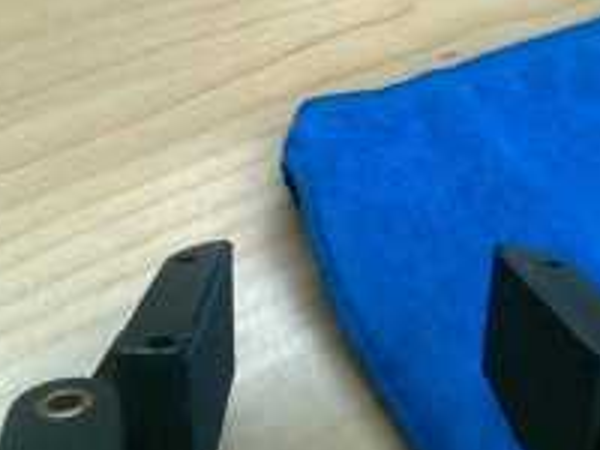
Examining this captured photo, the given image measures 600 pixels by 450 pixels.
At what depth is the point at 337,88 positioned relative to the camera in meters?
0.17

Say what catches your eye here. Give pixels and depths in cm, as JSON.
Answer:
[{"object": "hem", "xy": [346, 316], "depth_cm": 12.8}, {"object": "cloth", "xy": [301, 148], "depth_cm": 14.7}]

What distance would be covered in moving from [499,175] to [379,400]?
0.07 meters

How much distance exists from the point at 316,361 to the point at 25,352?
5.4cm

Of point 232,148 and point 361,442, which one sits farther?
point 232,148

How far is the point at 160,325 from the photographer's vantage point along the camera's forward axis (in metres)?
0.08

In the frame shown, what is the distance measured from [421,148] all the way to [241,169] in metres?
0.04

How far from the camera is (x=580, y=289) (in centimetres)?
8.5

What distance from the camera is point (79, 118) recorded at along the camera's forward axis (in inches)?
5.93

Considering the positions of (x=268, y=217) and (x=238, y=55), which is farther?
(x=238, y=55)

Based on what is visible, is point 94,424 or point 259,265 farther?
point 259,265

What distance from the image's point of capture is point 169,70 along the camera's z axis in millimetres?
164

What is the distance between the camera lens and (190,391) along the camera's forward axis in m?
0.07

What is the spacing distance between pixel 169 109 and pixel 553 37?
113mm

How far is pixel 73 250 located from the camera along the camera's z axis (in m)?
0.13

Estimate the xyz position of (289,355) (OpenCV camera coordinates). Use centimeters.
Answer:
(-0.2, 2.5, 12.5)

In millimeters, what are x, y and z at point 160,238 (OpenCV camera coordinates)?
(-29, 3, 135)

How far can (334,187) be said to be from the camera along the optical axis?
0.14 m
